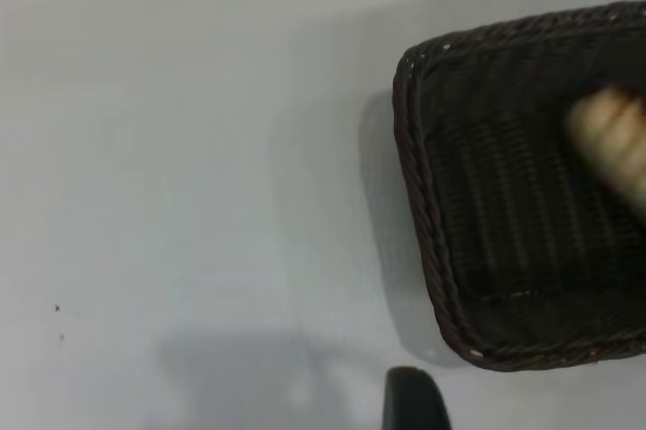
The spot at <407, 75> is 10.3 centimeters above the table.
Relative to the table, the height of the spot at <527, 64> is 7.3 centimeters.
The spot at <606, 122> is 4.2 centimeters above the table.
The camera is 50.5 centimeters above the table.
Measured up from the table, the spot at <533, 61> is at 7.7 centimeters.
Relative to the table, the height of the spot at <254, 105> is 0.0 centimeters.
